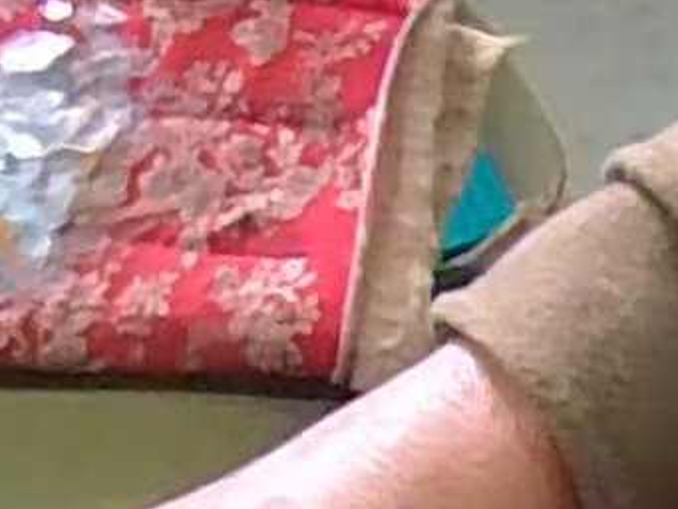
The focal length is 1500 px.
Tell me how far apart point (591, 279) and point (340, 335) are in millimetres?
148

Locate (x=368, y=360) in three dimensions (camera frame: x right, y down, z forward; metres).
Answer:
(0.008, 0.029, 0.418)

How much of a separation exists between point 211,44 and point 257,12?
19mm

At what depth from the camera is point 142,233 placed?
0.46 m

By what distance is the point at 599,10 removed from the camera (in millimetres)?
1406

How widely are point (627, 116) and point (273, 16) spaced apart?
3.326 ft

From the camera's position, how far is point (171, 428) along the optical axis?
435 mm

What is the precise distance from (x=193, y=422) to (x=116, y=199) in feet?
0.25

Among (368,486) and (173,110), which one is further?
(173,110)

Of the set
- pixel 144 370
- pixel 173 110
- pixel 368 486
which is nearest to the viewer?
pixel 368 486

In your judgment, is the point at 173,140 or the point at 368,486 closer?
the point at 368,486

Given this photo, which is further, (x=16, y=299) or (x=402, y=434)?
(x=16, y=299)

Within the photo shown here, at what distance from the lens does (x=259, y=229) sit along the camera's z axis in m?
0.45

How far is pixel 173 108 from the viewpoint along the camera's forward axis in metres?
0.48

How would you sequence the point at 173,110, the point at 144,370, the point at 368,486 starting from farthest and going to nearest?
the point at 173,110 > the point at 144,370 > the point at 368,486

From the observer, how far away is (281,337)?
426 mm

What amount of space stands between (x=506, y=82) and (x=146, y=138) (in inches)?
22.73

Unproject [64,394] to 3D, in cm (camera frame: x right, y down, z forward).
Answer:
(-7.9, 4.0, 44.1)

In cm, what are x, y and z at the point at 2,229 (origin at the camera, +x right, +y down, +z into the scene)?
(-10.0, -0.8, 45.7)

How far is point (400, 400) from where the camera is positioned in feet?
0.93

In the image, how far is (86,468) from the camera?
0.43 metres

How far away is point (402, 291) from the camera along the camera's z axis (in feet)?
1.41

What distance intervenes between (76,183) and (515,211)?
1.812 feet
